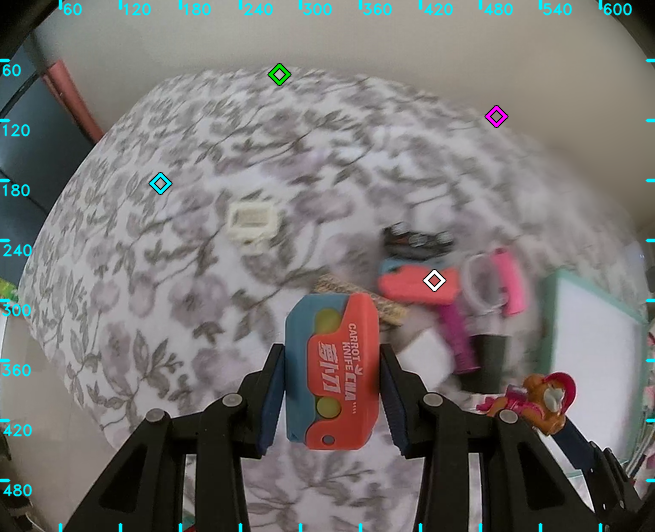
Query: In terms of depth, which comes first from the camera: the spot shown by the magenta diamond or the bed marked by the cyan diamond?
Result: the bed marked by the cyan diamond
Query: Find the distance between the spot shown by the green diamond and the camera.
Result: 42.2 cm
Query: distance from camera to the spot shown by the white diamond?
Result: 21.5 cm
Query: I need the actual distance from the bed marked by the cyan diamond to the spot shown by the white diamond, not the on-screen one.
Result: 37.9 cm
